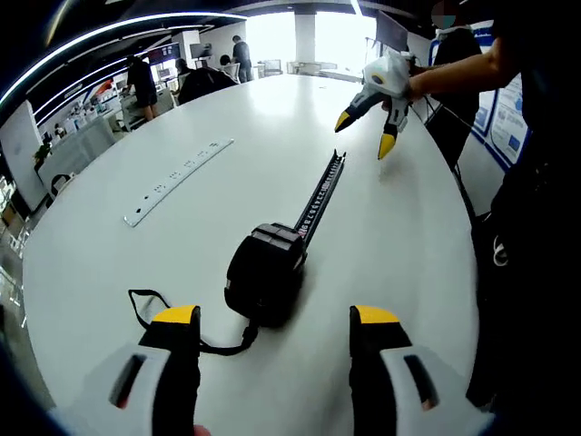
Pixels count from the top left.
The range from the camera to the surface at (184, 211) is 27 cm.
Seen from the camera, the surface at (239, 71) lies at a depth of 304 cm.
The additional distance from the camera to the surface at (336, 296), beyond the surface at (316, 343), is 3 cm.
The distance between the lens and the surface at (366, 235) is 24 cm.
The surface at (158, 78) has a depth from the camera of 210 cm.
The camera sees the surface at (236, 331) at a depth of 16 cm.
